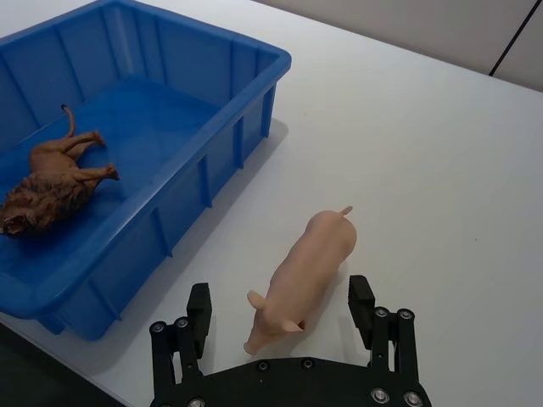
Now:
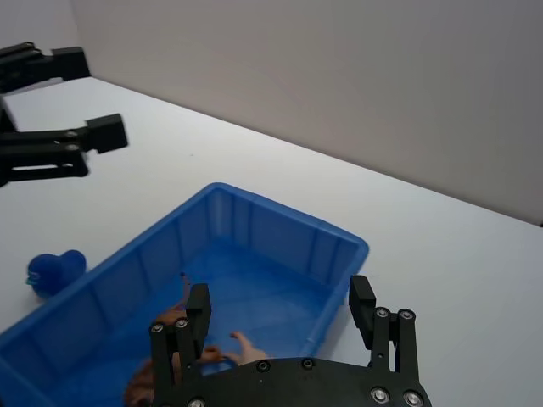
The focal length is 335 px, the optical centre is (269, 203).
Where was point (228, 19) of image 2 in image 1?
out of view
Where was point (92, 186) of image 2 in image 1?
out of view
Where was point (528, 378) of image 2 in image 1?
[451, 193]
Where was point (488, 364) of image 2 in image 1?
[415, 184]
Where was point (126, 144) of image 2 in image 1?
out of view
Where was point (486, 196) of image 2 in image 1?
[436, 41]
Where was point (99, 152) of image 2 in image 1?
out of view
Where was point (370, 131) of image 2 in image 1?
out of view
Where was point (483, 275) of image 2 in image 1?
[422, 112]
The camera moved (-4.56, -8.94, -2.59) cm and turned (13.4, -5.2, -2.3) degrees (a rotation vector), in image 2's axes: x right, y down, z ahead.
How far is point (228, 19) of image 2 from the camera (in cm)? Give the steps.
In image 1: out of view, so can't triangulate
Estimated depth ≈ 55.6 cm
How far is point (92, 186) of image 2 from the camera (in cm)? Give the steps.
In image 1: out of view, so can't triangulate
Estimated depth ≈ 46.7 cm
